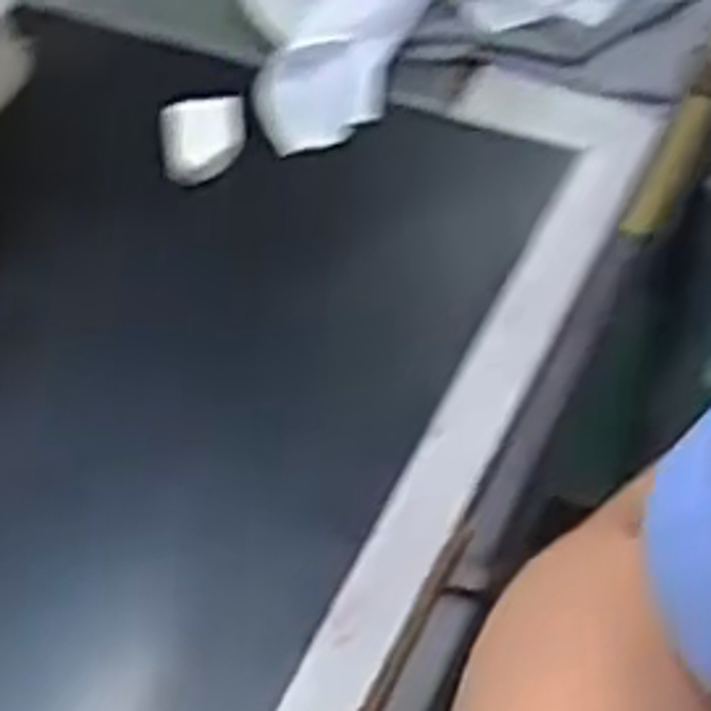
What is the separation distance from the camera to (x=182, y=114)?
62.3cm

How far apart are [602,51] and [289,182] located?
0.535 ft

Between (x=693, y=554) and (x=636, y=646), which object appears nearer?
(x=693, y=554)

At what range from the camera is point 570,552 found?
0.420m

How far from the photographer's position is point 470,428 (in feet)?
1.705

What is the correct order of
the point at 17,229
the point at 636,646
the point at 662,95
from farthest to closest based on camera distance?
the point at 662,95, the point at 17,229, the point at 636,646

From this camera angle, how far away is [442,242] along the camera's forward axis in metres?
0.633

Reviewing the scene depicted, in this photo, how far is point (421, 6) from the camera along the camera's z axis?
26.74 inches

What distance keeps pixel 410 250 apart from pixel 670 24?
0.170 m

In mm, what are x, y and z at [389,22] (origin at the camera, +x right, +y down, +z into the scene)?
(14, -146, 668)

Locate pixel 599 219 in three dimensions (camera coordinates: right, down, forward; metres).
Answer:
(0.095, -0.053, 0.595)

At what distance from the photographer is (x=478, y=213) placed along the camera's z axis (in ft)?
2.094

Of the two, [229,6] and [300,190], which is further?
[229,6]

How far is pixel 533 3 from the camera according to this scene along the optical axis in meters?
0.690

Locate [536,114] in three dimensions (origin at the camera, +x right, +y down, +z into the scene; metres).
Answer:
(0.077, -0.104, 0.659)

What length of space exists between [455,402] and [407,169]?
0.143 meters

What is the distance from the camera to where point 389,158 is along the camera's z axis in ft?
2.084

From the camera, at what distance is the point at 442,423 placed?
525mm

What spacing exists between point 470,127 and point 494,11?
71mm

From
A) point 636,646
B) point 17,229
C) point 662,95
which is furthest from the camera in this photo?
point 662,95

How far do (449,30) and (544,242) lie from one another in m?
0.139

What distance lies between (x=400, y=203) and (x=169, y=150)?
99 mm
